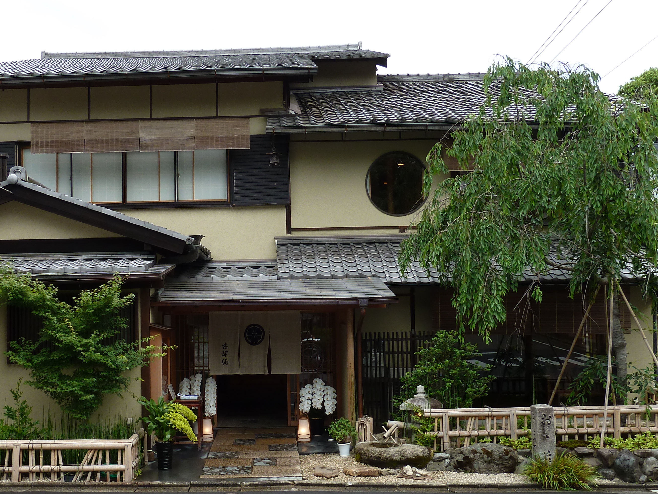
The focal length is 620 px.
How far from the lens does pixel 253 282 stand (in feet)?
38.2

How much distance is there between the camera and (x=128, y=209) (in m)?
13.6

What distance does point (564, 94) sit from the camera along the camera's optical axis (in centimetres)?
979

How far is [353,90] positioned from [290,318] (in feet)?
23.9

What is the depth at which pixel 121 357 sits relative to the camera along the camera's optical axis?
29.6 ft

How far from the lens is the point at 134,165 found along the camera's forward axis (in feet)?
45.4

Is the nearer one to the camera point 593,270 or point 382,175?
point 593,270

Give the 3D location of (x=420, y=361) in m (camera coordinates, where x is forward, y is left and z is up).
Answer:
(11.48, -1.66, -2.10)

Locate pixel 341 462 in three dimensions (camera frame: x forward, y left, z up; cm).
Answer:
(1000, -20, -352)

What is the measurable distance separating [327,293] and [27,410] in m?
5.24

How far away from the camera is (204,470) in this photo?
9.37m

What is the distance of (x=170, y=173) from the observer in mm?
13854

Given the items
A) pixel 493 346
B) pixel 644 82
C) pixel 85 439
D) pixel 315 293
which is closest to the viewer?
pixel 85 439

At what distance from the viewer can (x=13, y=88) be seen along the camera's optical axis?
13.6m

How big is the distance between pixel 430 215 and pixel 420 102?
5.72 metres

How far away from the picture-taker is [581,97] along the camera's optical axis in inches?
388

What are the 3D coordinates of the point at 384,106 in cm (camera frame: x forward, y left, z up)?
(1515, -127, 333)

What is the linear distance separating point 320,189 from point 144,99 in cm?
453

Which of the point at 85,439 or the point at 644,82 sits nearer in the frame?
the point at 85,439

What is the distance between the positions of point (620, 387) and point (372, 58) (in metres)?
9.97

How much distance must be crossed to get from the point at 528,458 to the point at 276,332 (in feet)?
16.6

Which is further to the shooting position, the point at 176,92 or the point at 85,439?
the point at 176,92

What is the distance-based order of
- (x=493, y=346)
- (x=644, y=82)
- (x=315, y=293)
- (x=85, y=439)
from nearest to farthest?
1. (x=85, y=439)
2. (x=315, y=293)
3. (x=493, y=346)
4. (x=644, y=82)
